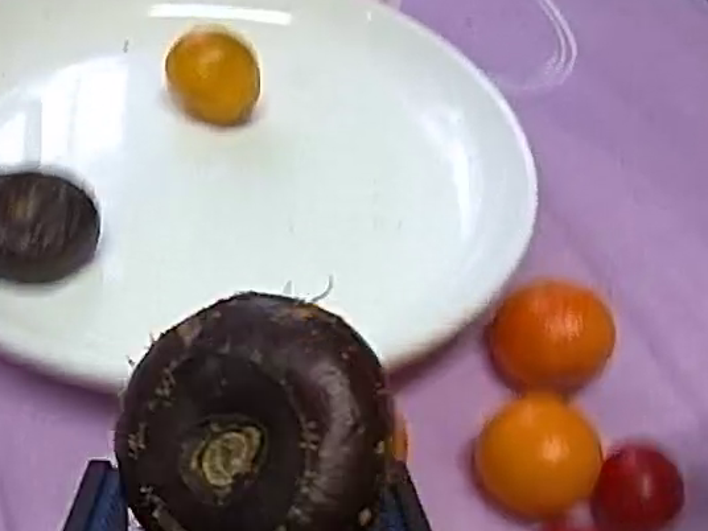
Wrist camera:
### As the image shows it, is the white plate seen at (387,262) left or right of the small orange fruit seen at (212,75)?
Right

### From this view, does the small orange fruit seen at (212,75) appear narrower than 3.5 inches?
Yes

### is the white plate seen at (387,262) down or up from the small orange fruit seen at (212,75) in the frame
Down

